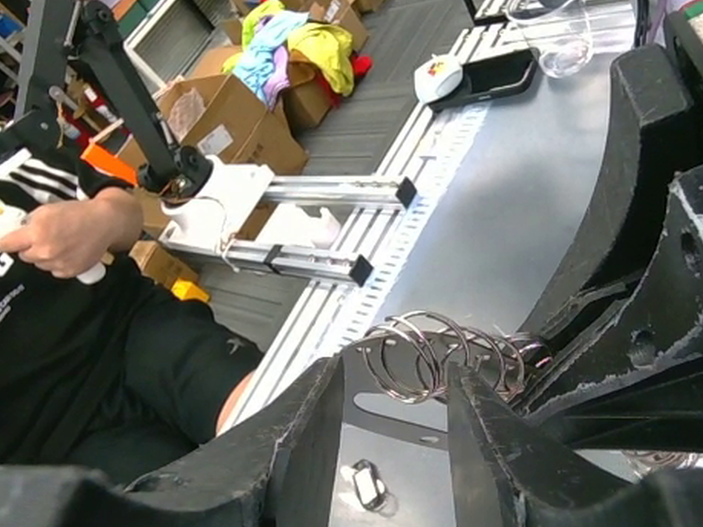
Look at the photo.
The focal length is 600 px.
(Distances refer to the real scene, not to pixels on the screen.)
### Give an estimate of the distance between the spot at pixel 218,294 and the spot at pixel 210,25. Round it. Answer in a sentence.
The spot at pixel 210,25 lies at a distance from the spot at pixel 218,294 of about 211 cm.

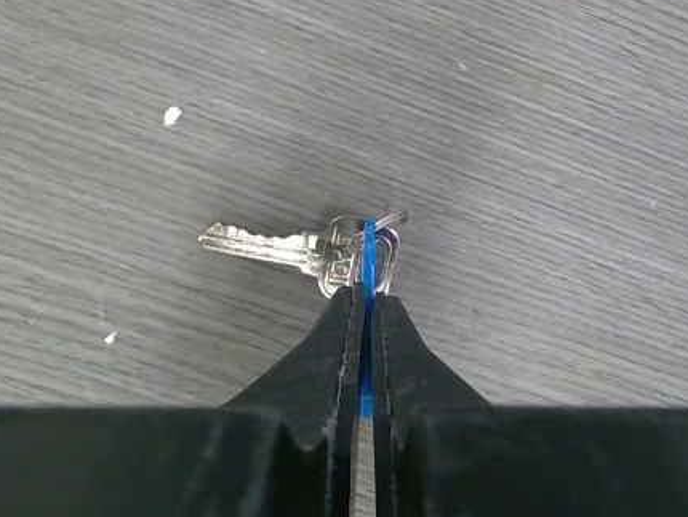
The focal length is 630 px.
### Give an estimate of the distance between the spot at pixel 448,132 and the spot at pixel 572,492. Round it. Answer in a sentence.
The spot at pixel 572,492 lies at a distance from the spot at pixel 448,132 of about 15 cm.

